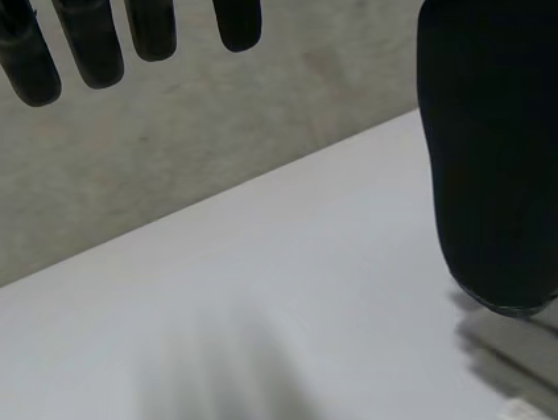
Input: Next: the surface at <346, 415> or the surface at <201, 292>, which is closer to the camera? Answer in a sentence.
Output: Depth-wise, of the surface at <346, 415> and the surface at <201, 292>, the nearer is the surface at <346, 415>.
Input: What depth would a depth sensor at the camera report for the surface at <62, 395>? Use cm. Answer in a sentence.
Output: In camera coordinates, the surface at <62, 395> has a depth of 37.8 centimeters.
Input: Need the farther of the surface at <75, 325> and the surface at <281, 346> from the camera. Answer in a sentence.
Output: When the surface at <75, 325> and the surface at <281, 346> are compared by camera distance, the farther is the surface at <75, 325>.
